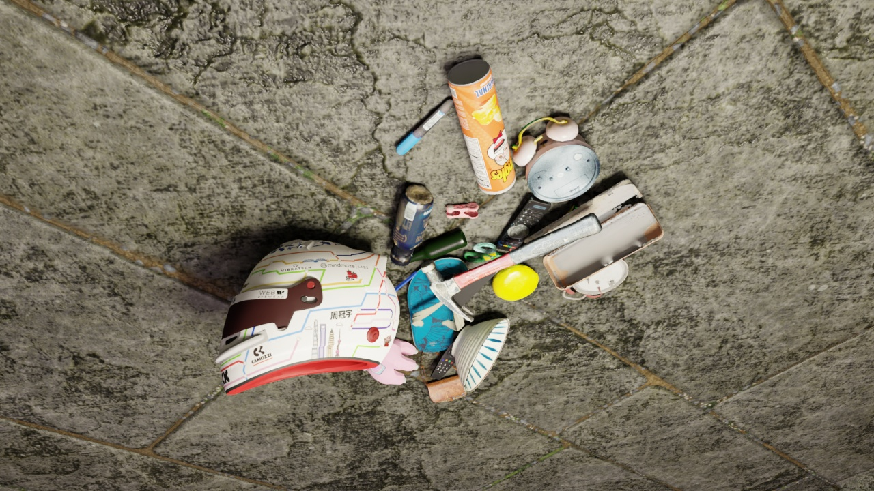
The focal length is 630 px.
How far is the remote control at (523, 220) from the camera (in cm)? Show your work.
Edge pixels: (540, 200), (499, 252)
Physical span parallel to the image plane ≈ 12.0 cm
Apparent span = √((540 - 499)² + (252 - 200)²) = 66 px
Distance from the camera = focal length × physical span / apparent span = 630 × 12.0 / 66 = 114.5 cm
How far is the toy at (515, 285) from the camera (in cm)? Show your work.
Edge pixels: (491, 282), (538, 282)
Physical span parallel to the image plane ≈ 9.2 cm
Apparent span = 538 - 491 = 47 px
Distance from the camera = focal length × physical span / apparent span = 630 × 9.2 / 47 = 123.3 cm
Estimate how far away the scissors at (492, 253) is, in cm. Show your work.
Edge pixels: (463, 257), (515, 248)
Physical span parallel to the image plane ≈ 9.9 cm
Apparent span = √((515 - 463)² + (257 - 248)²) = 53 px
Distance from the camera = focal length × physical span / apparent span = 630 × 9.9 / 53 = 117.7 cm
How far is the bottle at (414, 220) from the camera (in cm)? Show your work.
Edge pixels: (421, 185), (397, 264)
Physical span parallel to the image plane ≈ 14.4 cm
Apparent span = √((421 - 397)² + (264 - 185)²) = 83 px
Distance from the camera = focal length × physical span / apparent span = 630 × 14.4 / 83 = 109.3 cm
